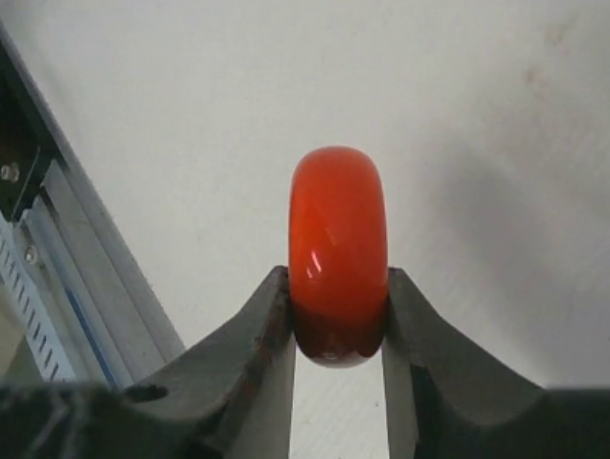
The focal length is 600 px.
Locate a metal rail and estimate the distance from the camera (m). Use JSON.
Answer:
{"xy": [28, 221], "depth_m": 0.400}

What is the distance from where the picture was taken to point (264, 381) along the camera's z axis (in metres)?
0.085

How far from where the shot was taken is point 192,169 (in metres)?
0.281

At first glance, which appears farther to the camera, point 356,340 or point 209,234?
point 209,234

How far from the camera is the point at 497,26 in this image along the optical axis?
0.178m

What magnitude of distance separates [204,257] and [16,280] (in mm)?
206

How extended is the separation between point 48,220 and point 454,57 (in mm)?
288

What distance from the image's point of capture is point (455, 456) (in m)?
0.052

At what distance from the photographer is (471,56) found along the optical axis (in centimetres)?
18.5

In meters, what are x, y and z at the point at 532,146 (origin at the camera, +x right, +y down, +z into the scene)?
(0.067, -0.024, 0.171)

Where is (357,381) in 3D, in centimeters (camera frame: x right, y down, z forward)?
(1.9, 5.4, 21.6)

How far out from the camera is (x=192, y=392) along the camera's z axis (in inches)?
2.97

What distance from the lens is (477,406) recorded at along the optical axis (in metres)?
0.067

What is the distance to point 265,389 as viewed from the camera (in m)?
0.087

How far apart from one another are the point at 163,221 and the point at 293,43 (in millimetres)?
112

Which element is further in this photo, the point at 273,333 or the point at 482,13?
the point at 482,13

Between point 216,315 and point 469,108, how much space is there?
14.5 cm

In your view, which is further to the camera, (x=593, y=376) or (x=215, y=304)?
(x=215, y=304)
